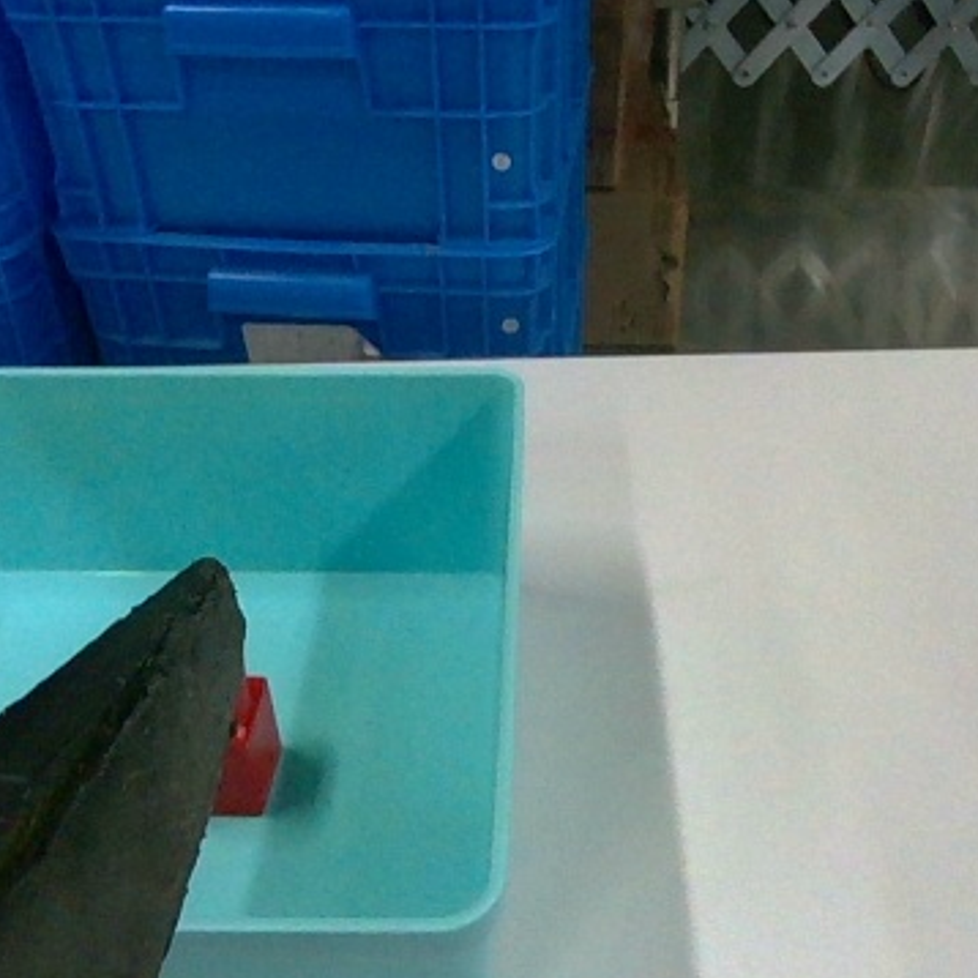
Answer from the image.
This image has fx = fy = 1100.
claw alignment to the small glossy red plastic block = 10.0 cm to the left, then 19.4 cm down
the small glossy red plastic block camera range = 35.3 cm
